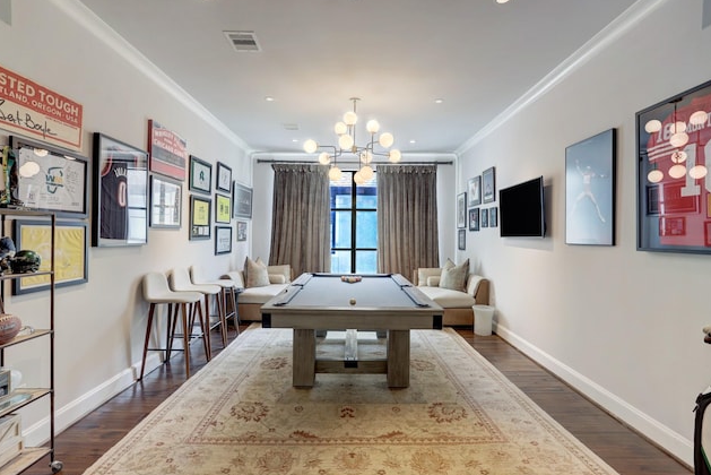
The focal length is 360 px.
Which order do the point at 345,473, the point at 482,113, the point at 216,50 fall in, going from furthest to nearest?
the point at 482,113 → the point at 216,50 → the point at 345,473

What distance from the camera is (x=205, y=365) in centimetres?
364

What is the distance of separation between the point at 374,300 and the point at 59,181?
2391mm

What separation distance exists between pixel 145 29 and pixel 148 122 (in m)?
0.93

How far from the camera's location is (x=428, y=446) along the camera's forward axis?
7.42 feet

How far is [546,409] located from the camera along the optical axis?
2.76 metres

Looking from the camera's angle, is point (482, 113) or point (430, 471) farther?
point (482, 113)

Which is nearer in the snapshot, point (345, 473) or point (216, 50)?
point (345, 473)

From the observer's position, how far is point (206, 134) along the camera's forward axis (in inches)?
191

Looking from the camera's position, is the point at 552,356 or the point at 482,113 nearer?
the point at 552,356

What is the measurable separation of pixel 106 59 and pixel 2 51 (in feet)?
3.02

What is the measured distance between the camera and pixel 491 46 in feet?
9.72

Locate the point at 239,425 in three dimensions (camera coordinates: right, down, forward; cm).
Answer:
(-79, 128, 249)

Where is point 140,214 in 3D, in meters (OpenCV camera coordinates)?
(-1.94, -0.21, 3.29)

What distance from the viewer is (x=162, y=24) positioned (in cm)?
269

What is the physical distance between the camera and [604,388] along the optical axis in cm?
281

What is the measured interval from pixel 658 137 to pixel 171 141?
13.8 feet

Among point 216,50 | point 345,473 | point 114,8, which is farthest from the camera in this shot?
point 216,50

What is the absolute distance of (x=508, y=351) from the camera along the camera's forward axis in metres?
4.23

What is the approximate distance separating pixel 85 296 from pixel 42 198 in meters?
0.78

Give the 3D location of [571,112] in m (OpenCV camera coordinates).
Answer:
(1.96, -1.13, 3.29)

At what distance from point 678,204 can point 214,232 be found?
194 inches

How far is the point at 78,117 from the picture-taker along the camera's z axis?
2564 millimetres
